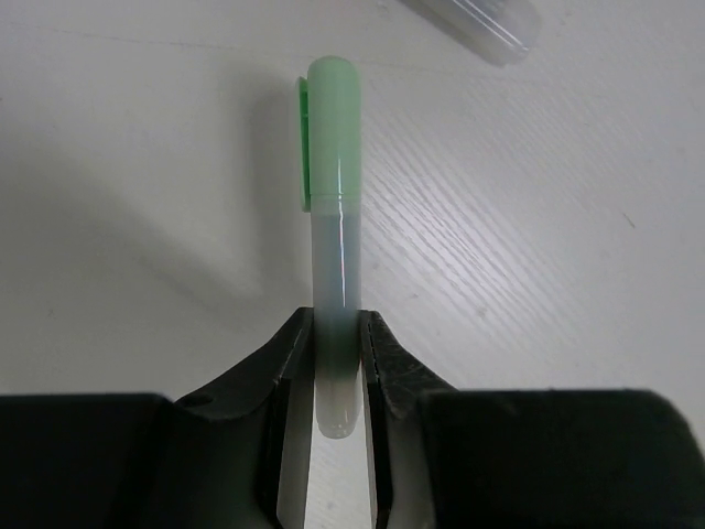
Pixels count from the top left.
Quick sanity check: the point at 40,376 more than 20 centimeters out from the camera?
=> no
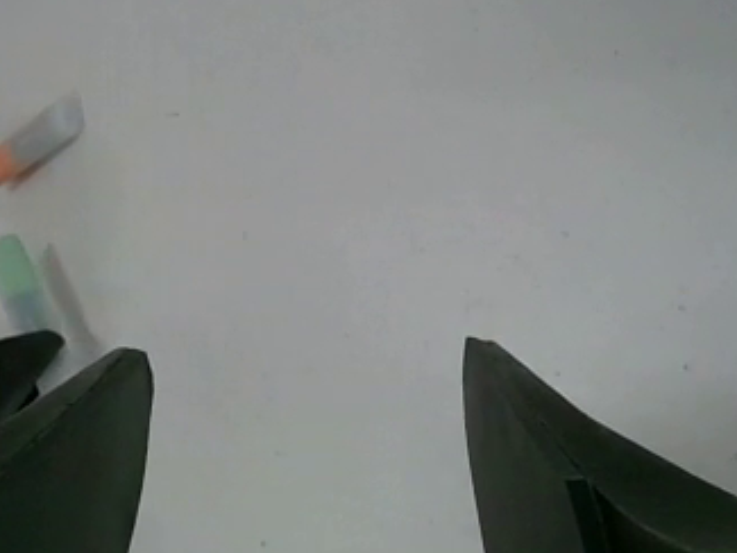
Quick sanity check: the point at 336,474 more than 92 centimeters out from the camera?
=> no
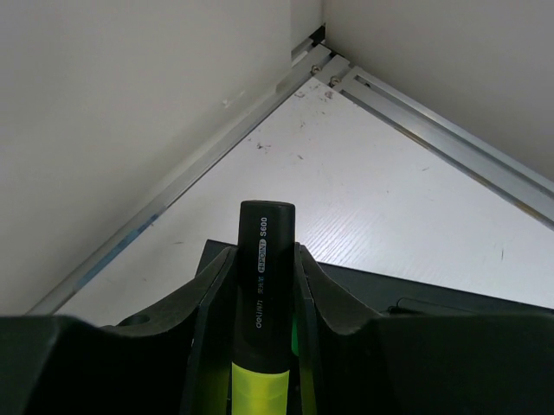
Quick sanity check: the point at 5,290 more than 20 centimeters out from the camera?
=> yes
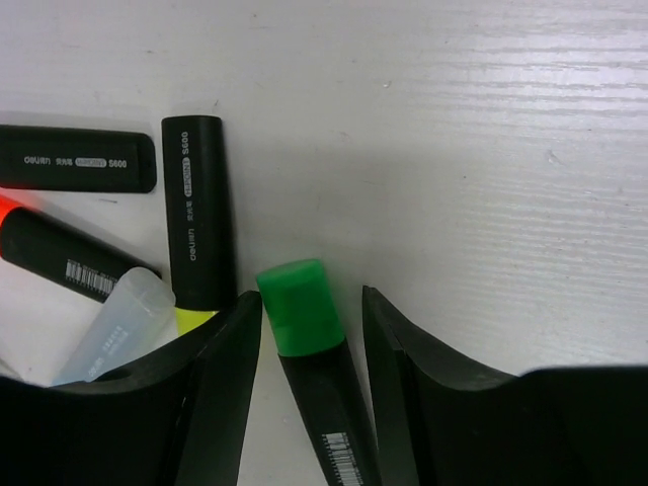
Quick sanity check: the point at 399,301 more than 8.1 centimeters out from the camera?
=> yes
